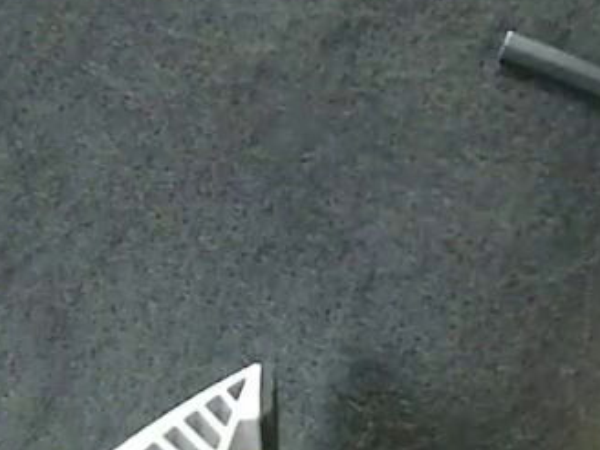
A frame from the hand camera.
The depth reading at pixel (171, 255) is 15 cm.
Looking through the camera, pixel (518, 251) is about 13 cm away.
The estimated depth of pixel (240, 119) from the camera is 15 cm.
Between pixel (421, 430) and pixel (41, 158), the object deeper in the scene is pixel (41, 158).
